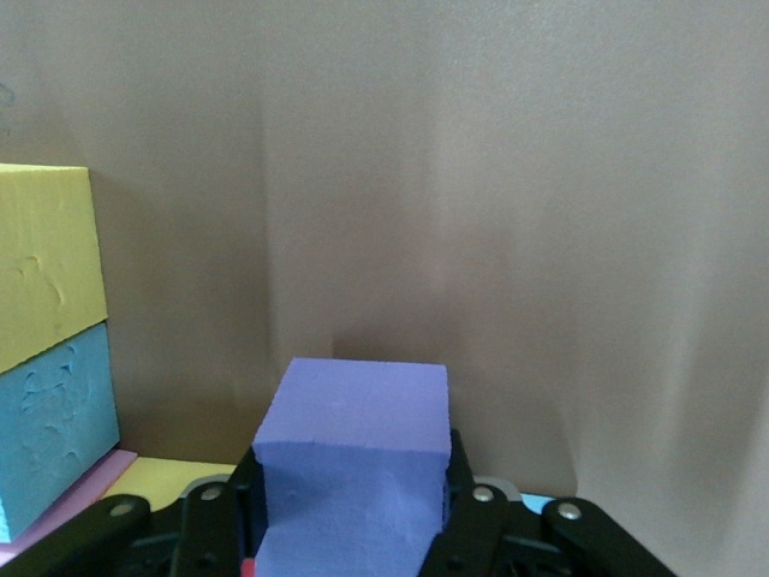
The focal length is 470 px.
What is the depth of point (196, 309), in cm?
19.1
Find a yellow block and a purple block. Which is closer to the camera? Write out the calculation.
Yellow block: pixel (52, 285), depth: about 16.6 cm
Purple block: pixel (353, 439), depth: about 13.2 cm
Depths: 13.2 < 16.6
Closer to the camera: purple block
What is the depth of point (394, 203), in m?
0.173
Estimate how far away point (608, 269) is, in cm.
17.4
